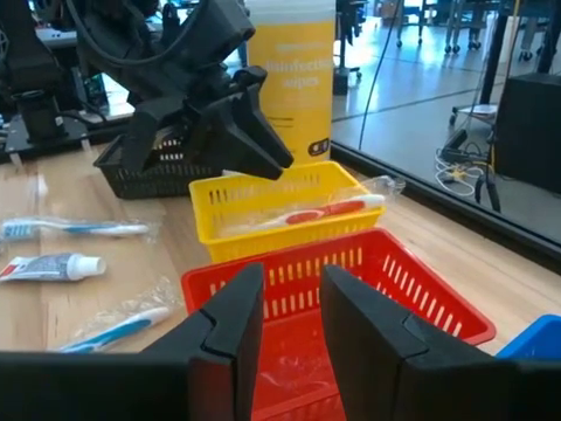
4m — is point 411,166 closer than that to the camera?

yes

0.04m — is point 248,395 closer than that to the camera?

no

0.23m — is point 123,28 closer than that to the camera?

no

0.5m — is point 235,192 closer than that to the camera?

yes

